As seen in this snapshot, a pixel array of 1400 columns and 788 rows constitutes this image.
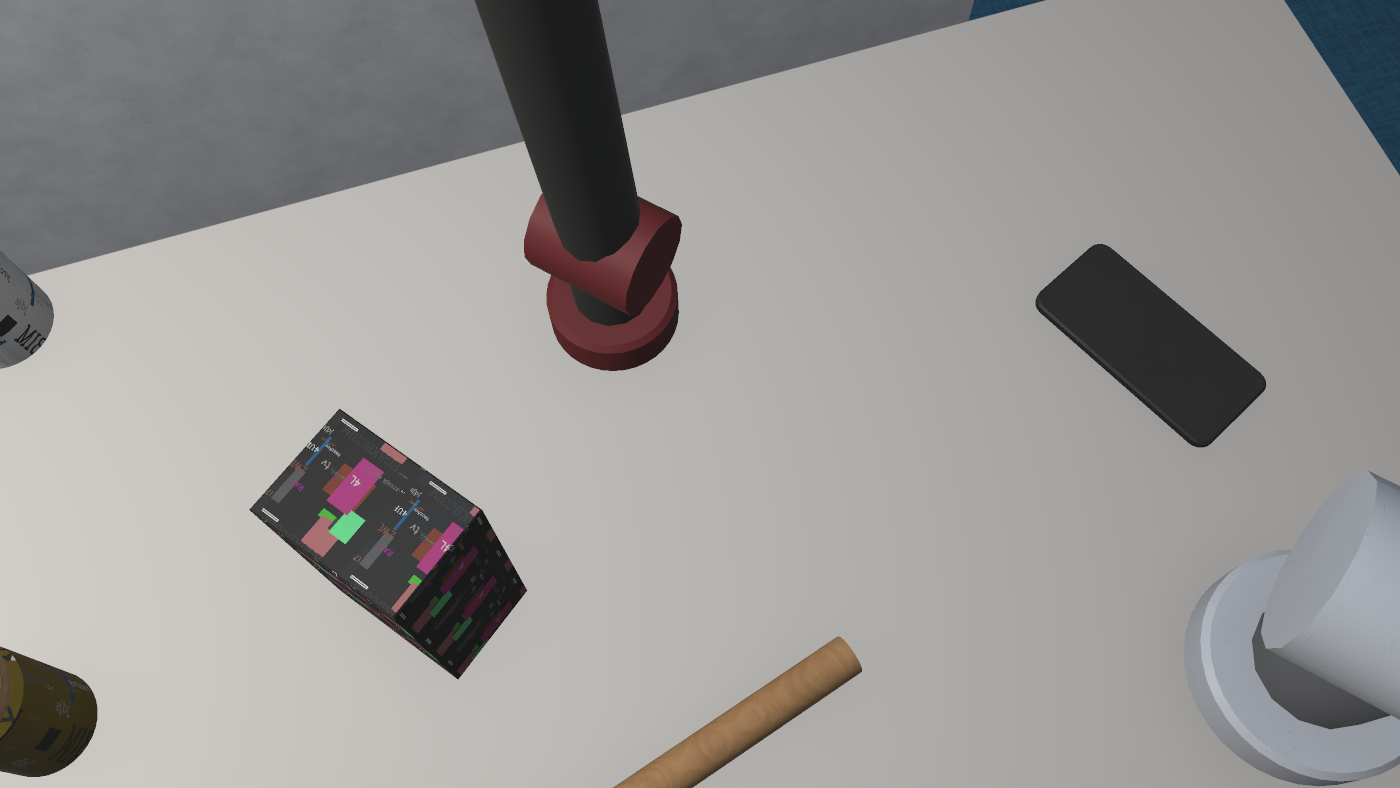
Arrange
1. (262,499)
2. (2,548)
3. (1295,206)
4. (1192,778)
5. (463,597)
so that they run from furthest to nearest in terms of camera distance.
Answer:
(1295,206)
(2,548)
(1192,778)
(463,597)
(262,499)

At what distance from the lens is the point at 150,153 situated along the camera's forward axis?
127.4 cm

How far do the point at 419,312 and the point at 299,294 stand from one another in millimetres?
85

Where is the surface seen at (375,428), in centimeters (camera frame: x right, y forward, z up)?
(-21.3, 79.2, -2.3)

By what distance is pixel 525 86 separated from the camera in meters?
0.537

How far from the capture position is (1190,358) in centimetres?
79.8

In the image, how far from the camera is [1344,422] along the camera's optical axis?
31.04 inches

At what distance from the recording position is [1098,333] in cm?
80.6

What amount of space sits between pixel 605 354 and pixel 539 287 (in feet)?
0.286

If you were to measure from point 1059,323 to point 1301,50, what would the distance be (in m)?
0.314

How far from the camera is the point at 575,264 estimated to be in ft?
2.324

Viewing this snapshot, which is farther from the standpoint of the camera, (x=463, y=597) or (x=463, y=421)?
(x=463, y=421)

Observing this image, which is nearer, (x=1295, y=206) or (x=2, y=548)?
(x=2, y=548)

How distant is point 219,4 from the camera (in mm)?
1128

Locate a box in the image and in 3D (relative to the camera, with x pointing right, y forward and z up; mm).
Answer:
(395, 541), at (-149, 592, -72)

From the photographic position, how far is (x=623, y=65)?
1389 mm

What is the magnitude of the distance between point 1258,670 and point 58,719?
675 mm

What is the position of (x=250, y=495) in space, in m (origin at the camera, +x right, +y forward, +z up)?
(-0.288, 0.774, -0.065)
